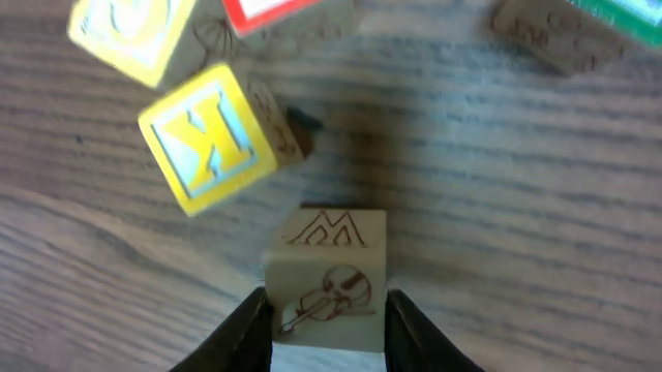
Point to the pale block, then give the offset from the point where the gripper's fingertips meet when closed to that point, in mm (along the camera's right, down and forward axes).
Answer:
(326, 274), offset (0, -12, -11)

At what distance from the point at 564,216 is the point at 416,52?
2.69 inches

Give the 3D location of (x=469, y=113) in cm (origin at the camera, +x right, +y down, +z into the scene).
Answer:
(4.4, -2.2, 10.3)

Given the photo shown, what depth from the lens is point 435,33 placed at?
102 millimetres

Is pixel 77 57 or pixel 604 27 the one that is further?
pixel 77 57

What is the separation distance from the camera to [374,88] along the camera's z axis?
0.350 ft

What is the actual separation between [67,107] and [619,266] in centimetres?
19.6

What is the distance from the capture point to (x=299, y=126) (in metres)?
0.112

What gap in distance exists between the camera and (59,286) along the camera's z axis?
0.134m

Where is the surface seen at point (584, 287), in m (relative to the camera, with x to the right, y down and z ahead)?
(0.081, 0.033, 0.104)

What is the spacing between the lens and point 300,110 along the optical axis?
0.111 m

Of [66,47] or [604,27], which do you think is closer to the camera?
[604,27]

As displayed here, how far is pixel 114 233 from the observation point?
127 millimetres

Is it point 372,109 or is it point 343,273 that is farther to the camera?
point 372,109

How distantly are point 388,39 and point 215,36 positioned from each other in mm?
52

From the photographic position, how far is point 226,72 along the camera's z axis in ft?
0.271

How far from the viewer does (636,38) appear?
0.226 ft

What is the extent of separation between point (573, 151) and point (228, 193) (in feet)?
0.332
